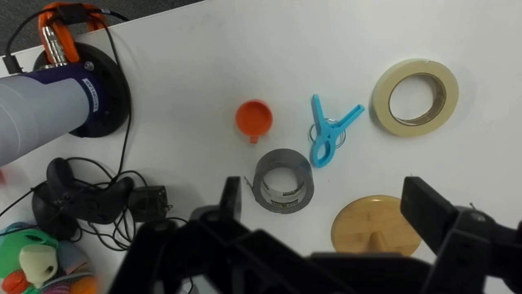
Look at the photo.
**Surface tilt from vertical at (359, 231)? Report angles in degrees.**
Approximately 89 degrees

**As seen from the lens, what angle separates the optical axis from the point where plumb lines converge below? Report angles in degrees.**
Approximately 24 degrees

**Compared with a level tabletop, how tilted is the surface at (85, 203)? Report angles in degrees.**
Approximately 4 degrees

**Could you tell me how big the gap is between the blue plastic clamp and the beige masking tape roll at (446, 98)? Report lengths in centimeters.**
Approximately 1cm

